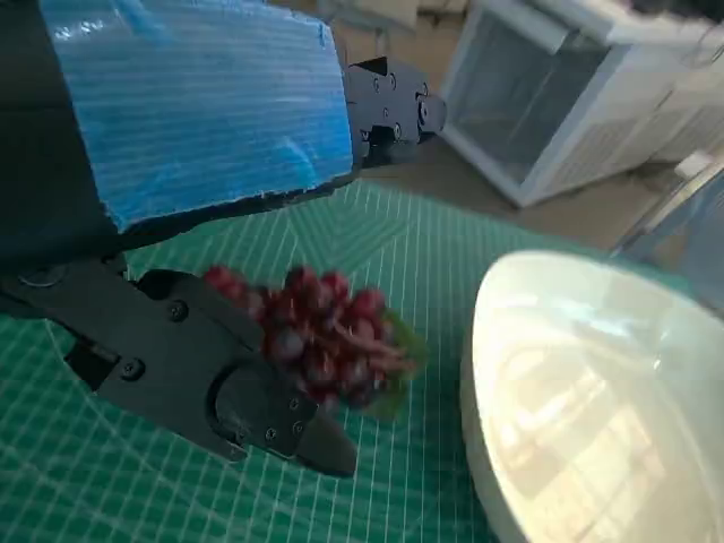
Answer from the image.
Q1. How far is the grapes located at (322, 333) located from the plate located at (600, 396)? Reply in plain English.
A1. It's about 227 millimeters.

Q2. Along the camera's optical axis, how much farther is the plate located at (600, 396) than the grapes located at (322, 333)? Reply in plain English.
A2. 104 millimeters.

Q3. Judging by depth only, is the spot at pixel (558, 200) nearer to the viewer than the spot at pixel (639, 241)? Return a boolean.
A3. false

